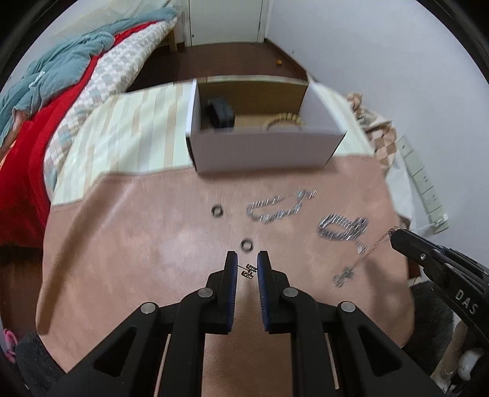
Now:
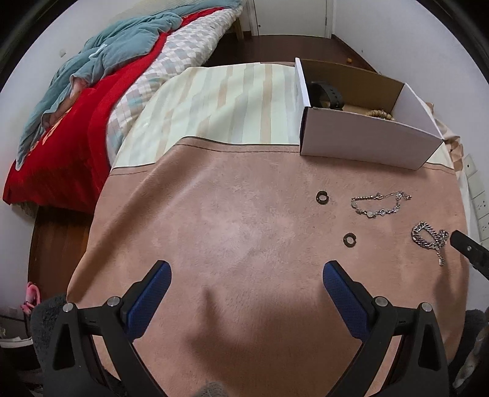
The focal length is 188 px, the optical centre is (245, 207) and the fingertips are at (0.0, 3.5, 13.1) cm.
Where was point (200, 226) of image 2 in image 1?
[121, 251]
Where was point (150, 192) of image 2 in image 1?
[80, 227]
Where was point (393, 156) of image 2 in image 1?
[291, 159]
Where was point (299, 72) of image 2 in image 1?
[191, 98]
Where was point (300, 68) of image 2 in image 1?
[193, 94]
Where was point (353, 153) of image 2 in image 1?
[247, 164]
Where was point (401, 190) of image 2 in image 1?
[304, 189]
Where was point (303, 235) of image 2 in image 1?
[203, 247]
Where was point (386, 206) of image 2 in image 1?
[285, 208]
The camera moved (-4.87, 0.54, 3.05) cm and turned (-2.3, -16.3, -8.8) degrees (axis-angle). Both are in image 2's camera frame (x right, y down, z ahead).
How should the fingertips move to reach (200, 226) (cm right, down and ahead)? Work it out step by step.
Match in image 1: (121, 251)
Lens distortion: too large to triangulate
Estimated depth ≈ 18.5 cm
Right of the camera ≈ -4.6 cm
Down from the camera ≈ 2.0 cm
From the fingertips = (right, down, depth) − fingertips = (-4.6, 2.0, 18.5) − (0.0, 3.5, 13.1) = (-4.6, -1.5, 5.4) cm
If I closed now, would that point be between the fingertips? no
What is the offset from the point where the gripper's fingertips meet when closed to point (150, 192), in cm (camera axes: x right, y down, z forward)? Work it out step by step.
Match in image 1: (80, 227)
Lens distortion: too large to triangulate
Estimated depth ≈ 19.0 cm
Right of the camera ≈ -10.6 cm
Down from the camera ≈ -1.6 cm
From the fingertips = (right, down, depth) − fingertips = (-10.6, -1.6, 19.0) − (0.0, 3.5, 13.1) = (-10.6, -5.1, 5.9) cm
If I closed now, would that point be between the fingertips? no
